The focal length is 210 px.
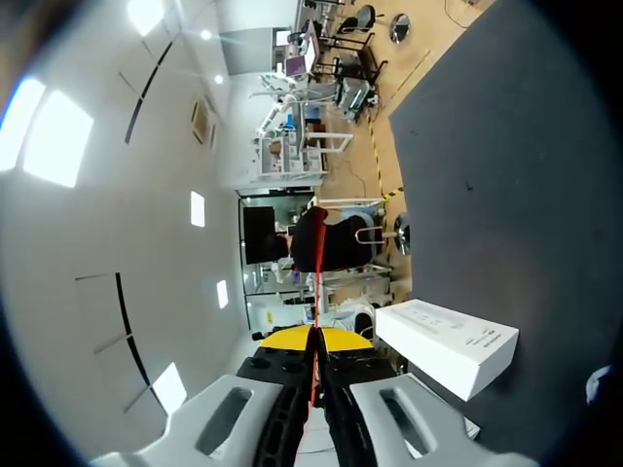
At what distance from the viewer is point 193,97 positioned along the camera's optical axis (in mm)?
2475

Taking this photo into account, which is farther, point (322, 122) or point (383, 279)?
point (322, 122)

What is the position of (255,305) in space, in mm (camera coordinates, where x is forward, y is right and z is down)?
(5248, -1677, 1872)

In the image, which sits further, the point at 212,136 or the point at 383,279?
the point at 212,136

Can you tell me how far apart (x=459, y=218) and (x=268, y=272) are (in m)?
5.438

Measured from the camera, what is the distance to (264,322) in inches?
209.45

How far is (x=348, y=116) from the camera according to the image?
93.65 inches

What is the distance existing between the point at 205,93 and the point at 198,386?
5.285 m

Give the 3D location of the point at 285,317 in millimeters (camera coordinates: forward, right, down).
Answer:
(5419, -868, 2243)

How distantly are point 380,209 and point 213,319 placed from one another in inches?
143.26

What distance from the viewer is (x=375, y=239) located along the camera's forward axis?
148.6 centimetres

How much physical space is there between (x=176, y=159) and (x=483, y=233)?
3.363 meters

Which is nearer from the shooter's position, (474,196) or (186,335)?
(474,196)

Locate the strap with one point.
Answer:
[320, 241]

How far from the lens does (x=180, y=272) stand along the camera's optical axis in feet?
8.225

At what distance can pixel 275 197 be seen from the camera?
18.180 ft

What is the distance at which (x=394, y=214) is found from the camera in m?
1.868

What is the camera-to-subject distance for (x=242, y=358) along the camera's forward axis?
3.918 meters
